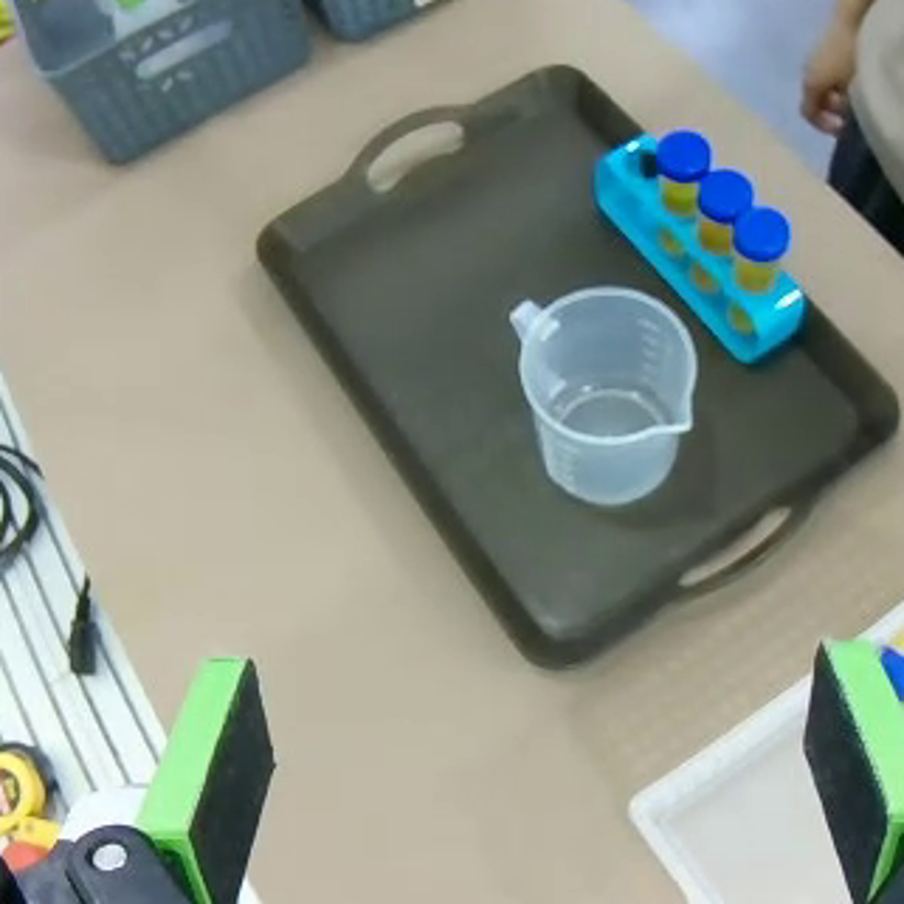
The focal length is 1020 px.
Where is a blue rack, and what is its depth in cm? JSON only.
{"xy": [629, 206], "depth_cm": 69.9}
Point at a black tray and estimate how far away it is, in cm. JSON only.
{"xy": [404, 263], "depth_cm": 73.0}
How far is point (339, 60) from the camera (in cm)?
83.8
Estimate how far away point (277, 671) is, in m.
0.605
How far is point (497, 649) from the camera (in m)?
0.603
